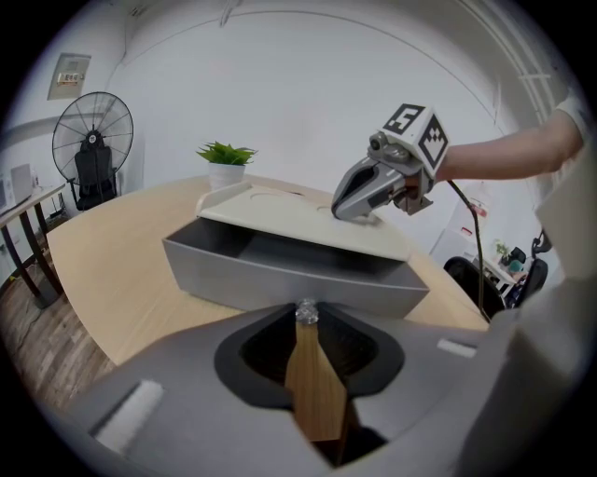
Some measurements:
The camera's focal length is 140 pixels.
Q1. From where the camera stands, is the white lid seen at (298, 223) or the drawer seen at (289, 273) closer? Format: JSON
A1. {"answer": "drawer"}

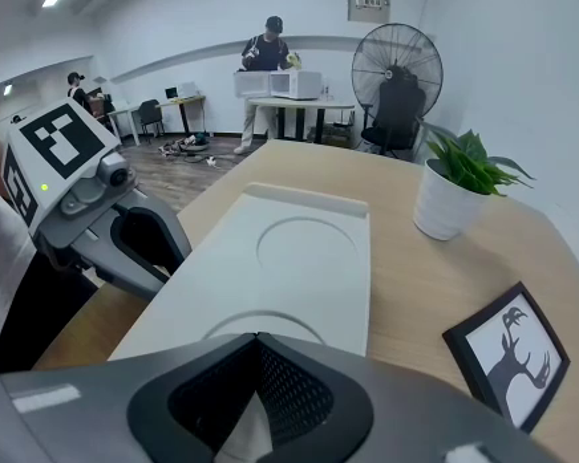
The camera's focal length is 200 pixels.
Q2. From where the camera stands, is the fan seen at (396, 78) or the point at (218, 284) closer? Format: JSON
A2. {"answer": "point at (218, 284)"}

